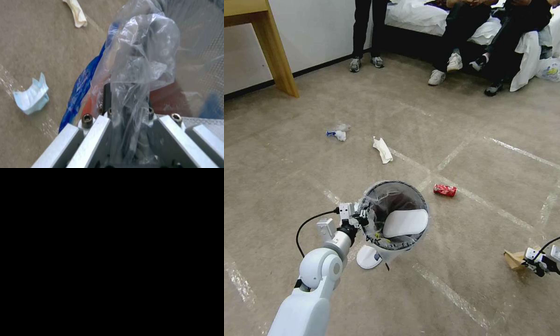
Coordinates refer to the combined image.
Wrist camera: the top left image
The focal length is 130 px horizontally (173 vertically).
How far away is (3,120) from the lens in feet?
1.18

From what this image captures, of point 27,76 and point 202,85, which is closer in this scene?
point 202,85

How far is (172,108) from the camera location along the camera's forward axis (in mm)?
216

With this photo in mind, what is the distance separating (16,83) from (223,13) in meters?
0.54

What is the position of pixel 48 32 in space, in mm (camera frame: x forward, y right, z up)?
(602, -306, 185)

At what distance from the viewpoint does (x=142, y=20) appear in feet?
0.34

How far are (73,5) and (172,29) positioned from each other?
0.77 metres

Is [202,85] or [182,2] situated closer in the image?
[182,2]

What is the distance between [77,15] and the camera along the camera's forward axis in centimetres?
72.9

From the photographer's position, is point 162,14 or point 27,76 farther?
point 27,76

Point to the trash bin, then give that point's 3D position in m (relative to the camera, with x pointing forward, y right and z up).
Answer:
[194,40], at (0.163, 0.106, 0.042)

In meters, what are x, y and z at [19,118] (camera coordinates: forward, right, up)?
(0.378, -0.280, -0.079)

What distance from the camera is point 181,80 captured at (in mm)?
203

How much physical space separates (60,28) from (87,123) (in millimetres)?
666

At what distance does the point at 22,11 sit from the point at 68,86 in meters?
0.39

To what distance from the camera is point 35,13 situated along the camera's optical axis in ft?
2.07

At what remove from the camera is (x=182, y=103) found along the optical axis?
0.21m

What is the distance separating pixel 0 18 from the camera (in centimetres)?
52.5
